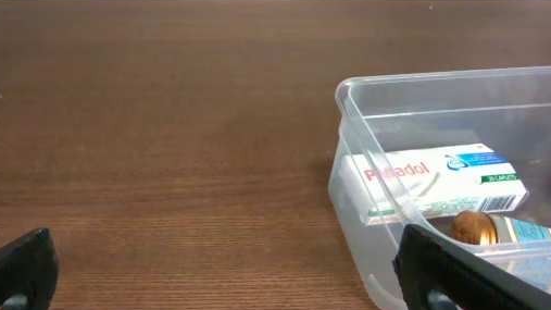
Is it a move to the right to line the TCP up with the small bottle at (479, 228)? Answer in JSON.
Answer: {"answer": true}
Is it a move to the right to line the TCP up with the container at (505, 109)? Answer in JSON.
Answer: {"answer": true}
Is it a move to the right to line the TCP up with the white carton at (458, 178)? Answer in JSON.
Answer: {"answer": true}
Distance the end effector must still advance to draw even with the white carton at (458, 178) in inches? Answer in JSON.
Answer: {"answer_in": 5.6}
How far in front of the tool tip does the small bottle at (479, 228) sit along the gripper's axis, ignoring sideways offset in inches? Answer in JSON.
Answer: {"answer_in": 3.9}
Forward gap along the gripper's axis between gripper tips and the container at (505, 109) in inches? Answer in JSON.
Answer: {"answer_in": 7.1}
